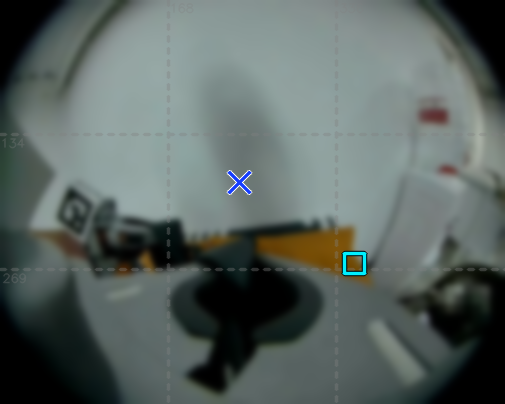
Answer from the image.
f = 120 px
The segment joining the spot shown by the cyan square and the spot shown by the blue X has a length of five hundred seventy-one millimetres.
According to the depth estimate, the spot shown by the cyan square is three hundred fifty-five millimetres from the camera.
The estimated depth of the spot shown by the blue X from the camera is four hundred sixty-five millimetres.
